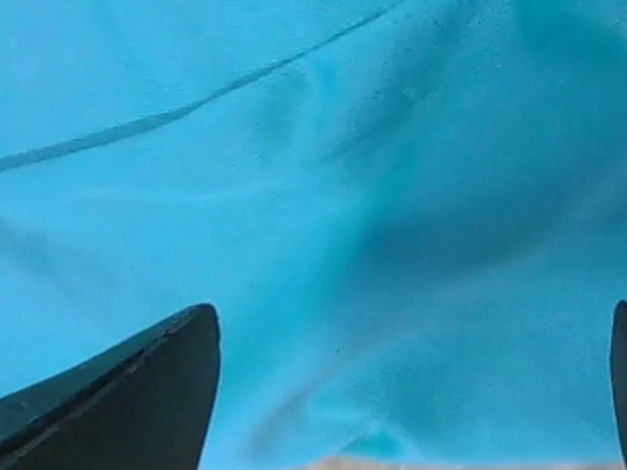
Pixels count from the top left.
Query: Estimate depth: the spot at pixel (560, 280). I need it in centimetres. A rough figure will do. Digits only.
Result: 18
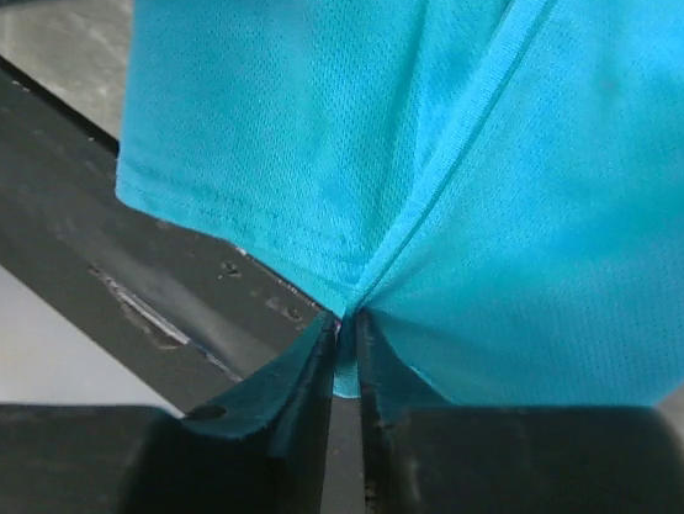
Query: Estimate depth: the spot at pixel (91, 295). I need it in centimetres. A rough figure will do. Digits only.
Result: 25
